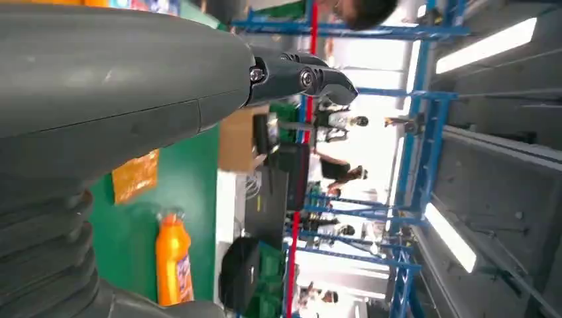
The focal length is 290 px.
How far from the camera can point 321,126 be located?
367.5 cm

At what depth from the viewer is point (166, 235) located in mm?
614
